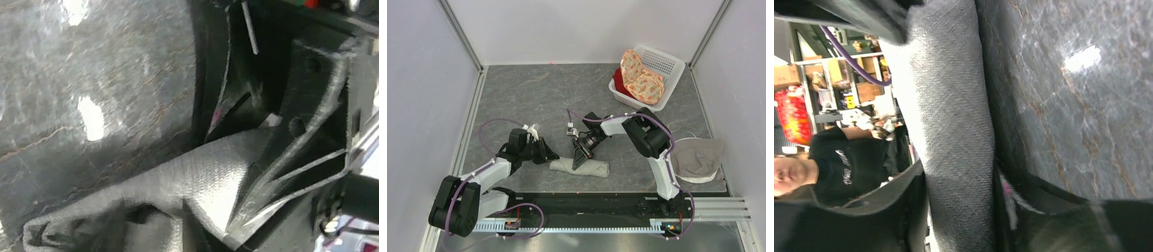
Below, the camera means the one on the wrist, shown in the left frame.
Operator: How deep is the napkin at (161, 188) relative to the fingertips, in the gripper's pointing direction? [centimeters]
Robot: roughly 2.4 cm
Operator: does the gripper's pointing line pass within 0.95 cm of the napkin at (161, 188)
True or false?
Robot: false
